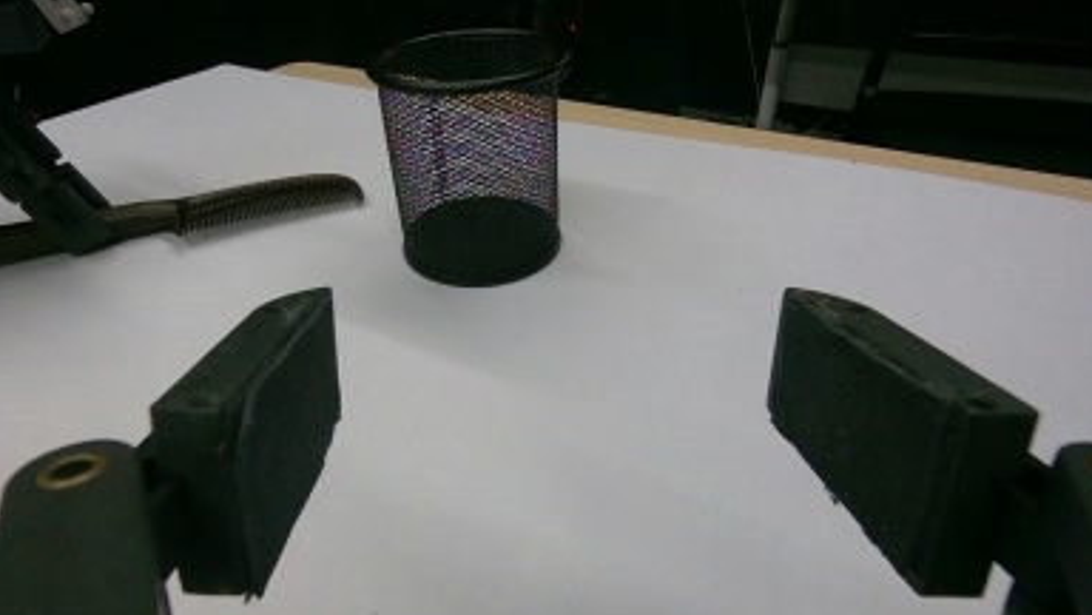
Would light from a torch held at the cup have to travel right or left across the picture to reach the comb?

Left

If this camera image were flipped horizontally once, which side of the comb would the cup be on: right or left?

Left

